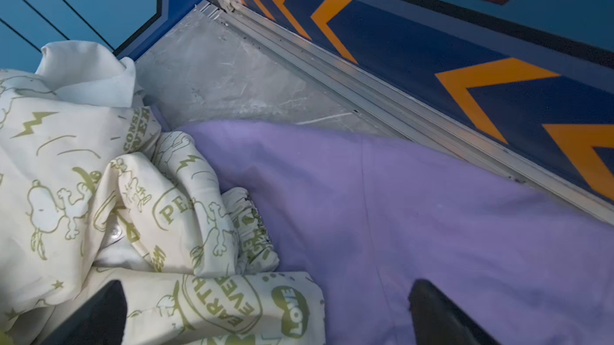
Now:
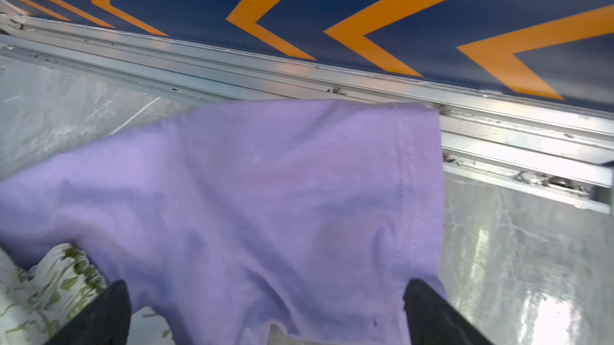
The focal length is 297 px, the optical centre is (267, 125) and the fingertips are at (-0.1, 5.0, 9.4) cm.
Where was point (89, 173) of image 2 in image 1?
[280, 146]
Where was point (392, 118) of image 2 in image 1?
out of view
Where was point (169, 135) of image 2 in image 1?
[362, 149]
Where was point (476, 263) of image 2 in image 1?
out of view
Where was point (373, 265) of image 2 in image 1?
out of view
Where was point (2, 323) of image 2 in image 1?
[221, 222]
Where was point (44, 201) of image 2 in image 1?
[239, 150]
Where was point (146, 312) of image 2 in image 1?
[307, 276]
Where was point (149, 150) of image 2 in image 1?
[338, 153]
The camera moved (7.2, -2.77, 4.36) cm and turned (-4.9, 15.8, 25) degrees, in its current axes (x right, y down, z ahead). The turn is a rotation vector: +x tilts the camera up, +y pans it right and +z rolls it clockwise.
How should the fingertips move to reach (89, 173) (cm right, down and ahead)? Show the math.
Same point in image 1: (280, 146)
Lens distortion: small
With the camera's turn undone = (280, 146) rotated by (4.9, -15.8, -25) degrees = (202, 132)
Parallax in x = 202 - 89 = 113 px
Pixels from centre = 202 - 267 = -65 px
Depth = (focal length × move right - pixels from centre × move ahead) / parallax = (297 × 7.2 - (-65) × 4.36) / 113 = (2138.4 - (-283.4)) / 113 = 2421.8 / 113 = 21.4 cm
Right of the camera ≈ -12.8 cm
Down from the camera ≈ 3.2 cm
Offset = (right, down, depth) - fingertips = (-12.8, 3.2, 21.4) - (-0.1, 5.0, 9.4) = (-12.7, -1.8, 12.0) cm
Between the fingers? no
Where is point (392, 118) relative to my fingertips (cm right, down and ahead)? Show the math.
Same point in image 1: out of view, so can't triangulate
Depth by eye ≈ 15.9 cm
Right of the camera = (x - centre x) × depth / focal length = (392 - 267) × 15.9 / 297 = 6.7 cm
Down from the camera = (y - centre y) × depth / focal length = (118 - 125) × 15.9 / 297 = -0.4 cm
Offset = (right, down, depth) - fingertips = (6.7, -0.4, 15.9) - (-0.1, 5.0, 9.4) = (6.8, -5.4, 6.5) cm
Between the fingers? no
